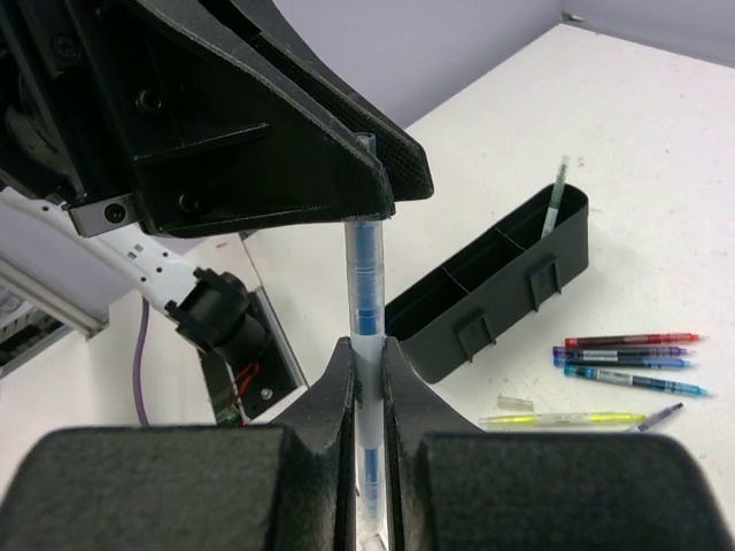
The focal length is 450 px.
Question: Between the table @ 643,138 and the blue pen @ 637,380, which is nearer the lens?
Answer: blue pen

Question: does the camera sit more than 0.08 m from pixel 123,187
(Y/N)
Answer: Y

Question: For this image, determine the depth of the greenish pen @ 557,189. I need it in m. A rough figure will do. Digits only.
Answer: 0.46

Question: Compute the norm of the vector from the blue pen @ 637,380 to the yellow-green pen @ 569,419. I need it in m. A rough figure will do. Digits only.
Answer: 0.07

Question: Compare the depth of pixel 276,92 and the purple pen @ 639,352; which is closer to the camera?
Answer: pixel 276,92

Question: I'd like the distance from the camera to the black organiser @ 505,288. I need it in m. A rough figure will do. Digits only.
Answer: 0.44

